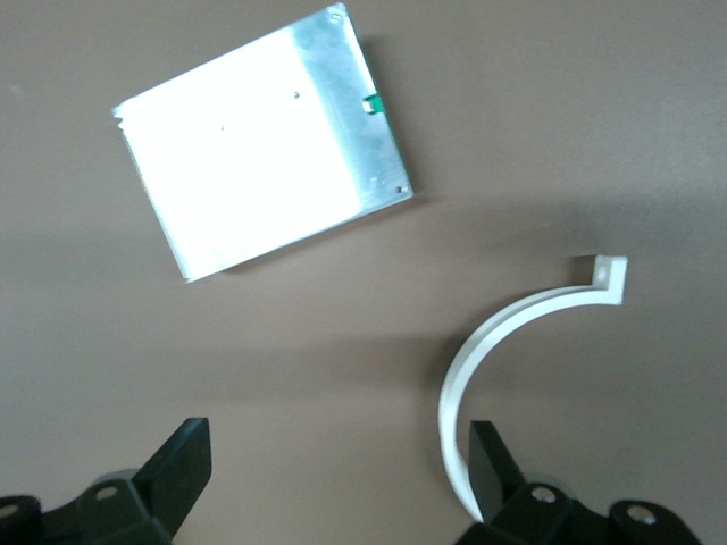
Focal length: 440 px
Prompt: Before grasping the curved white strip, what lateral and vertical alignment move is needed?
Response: right by 13.8 cm, then up by 5.9 cm

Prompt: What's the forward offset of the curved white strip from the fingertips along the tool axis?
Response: around 7.2 cm

